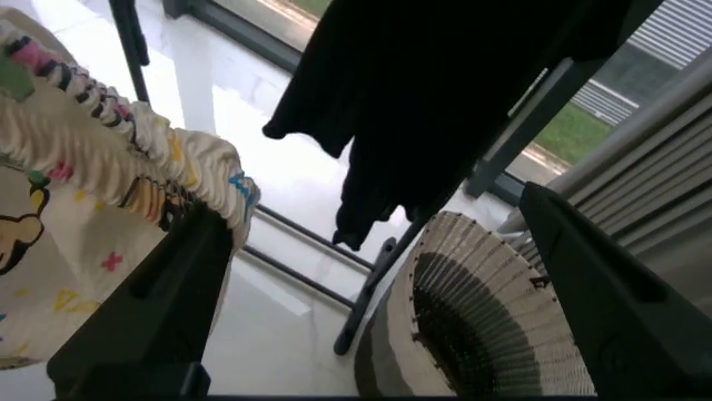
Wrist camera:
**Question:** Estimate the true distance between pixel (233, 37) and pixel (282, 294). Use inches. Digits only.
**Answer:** 47.9

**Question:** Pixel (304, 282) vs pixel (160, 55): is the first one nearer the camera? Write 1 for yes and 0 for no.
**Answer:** 1

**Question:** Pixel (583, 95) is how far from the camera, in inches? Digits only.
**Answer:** 46.2

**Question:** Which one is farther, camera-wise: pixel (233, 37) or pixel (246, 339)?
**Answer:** pixel (233, 37)

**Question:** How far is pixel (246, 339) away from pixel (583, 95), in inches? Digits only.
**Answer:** 51.4

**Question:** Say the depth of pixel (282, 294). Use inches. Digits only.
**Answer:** 43.4

